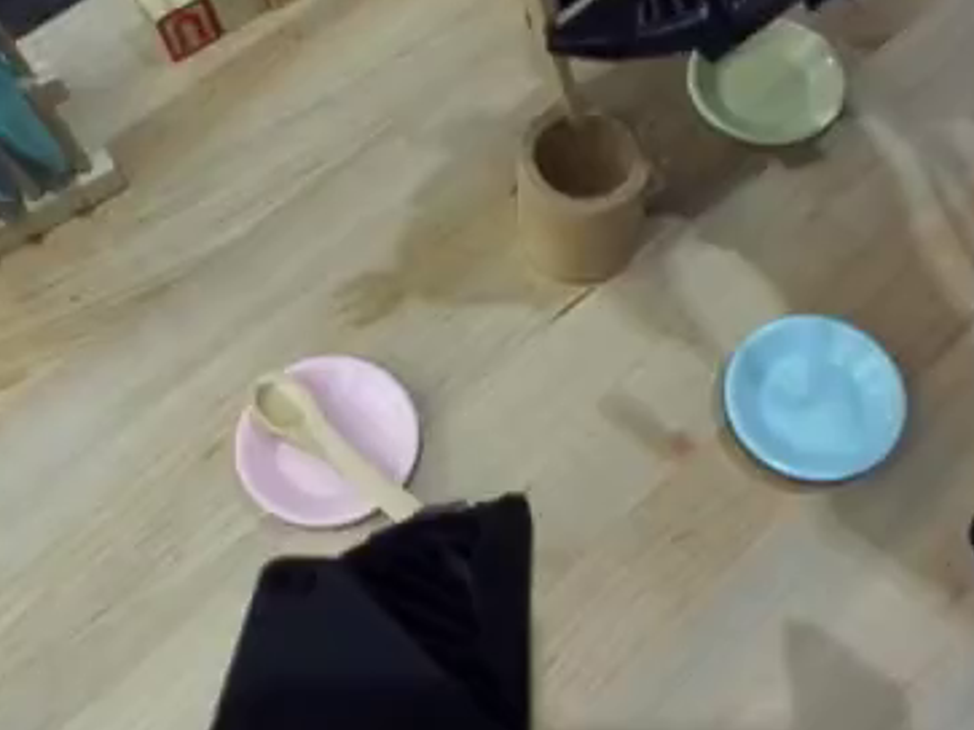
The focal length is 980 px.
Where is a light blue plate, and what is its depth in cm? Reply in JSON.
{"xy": [814, 393], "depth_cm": 43.7}
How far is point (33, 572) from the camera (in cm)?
41.3
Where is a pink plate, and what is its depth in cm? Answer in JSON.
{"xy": [293, 487], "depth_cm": 41.9}
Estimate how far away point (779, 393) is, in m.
0.437
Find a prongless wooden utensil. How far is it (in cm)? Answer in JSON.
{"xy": [283, 403], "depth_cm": 42.4}
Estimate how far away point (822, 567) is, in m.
0.413
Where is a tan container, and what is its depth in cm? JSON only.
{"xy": [580, 162], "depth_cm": 44.1}
